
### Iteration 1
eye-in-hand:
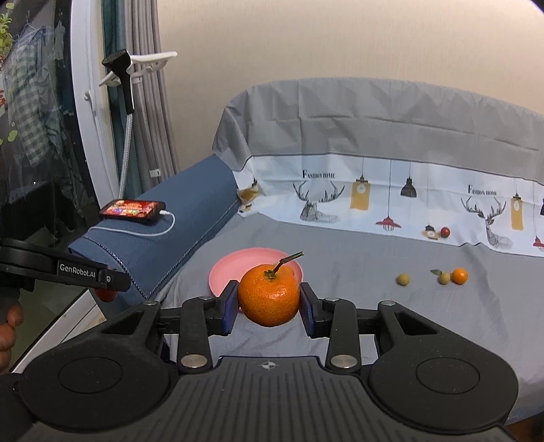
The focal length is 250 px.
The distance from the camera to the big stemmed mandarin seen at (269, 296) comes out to 0.120 m.
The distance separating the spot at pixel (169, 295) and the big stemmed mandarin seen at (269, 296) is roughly 0.438 m.

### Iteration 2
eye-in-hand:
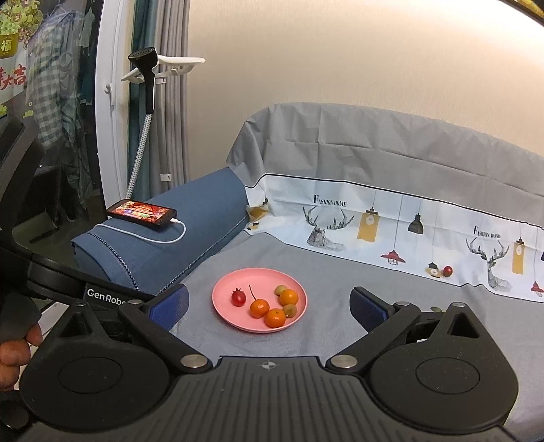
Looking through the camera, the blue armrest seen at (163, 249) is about 0.479 m away.
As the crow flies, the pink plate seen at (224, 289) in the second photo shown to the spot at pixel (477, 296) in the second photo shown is 0.664 m.
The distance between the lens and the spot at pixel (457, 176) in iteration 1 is 0.682 m.
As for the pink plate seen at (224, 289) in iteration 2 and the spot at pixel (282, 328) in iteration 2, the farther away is the pink plate seen at (224, 289) in iteration 2.
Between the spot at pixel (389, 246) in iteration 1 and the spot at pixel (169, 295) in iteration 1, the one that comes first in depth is the spot at pixel (169, 295) in iteration 1.
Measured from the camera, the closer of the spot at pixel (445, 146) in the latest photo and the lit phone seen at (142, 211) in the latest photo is the lit phone seen at (142, 211) in the latest photo.
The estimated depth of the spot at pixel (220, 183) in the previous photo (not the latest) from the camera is 0.771 m.
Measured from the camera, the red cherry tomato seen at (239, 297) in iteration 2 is 0.510 m away.
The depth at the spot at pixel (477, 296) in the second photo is 0.499 m.
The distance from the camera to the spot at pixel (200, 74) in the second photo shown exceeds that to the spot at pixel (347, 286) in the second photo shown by 0.456 m.
